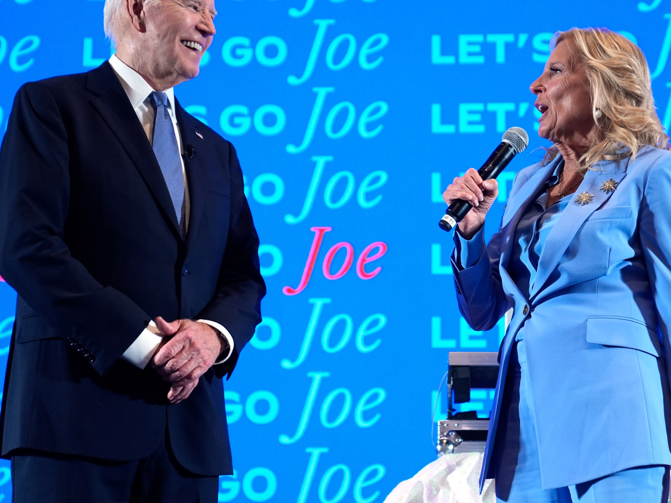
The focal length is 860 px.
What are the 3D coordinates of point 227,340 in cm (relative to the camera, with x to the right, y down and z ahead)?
(-21, 17, 165)

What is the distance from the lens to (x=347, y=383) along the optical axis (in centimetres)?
360

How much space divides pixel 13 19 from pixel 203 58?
85 centimetres

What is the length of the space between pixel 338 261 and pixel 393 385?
0.58 m

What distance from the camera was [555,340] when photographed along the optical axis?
1.48 meters

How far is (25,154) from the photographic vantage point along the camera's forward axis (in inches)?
62.1

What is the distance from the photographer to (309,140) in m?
3.78

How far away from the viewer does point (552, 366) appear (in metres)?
1.47

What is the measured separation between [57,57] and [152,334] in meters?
2.70

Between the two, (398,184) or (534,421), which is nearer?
(534,421)

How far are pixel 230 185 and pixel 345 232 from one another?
1803mm

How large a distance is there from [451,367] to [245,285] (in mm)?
901

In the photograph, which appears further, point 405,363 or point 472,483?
point 405,363

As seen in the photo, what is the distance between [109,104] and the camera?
1.73m

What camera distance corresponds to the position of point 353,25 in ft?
12.6

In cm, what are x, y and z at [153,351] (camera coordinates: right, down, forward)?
(-32, 17, 152)

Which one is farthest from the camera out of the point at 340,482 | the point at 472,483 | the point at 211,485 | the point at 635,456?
the point at 340,482

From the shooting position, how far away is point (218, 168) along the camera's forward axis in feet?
6.18

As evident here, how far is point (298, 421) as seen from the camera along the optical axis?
11.7 ft

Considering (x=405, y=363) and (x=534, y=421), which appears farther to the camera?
(x=405, y=363)

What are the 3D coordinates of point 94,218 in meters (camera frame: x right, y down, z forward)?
(-0.44, -0.06, 1.60)

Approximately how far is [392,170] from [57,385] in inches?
95.3

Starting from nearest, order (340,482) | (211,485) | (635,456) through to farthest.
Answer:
(635,456) → (211,485) → (340,482)
